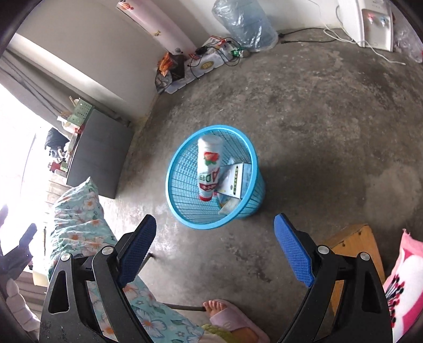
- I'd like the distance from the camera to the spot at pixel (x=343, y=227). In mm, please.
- 329 millimeters.
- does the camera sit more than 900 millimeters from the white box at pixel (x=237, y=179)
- No.
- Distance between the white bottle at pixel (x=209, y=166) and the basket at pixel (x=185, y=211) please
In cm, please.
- 12.8 centimeters.
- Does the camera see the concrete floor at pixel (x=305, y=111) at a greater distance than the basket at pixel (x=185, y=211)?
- Yes.
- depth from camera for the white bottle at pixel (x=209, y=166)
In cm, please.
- 40.6 centimeters.
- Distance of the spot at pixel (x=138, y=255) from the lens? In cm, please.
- 8.0 centimeters.
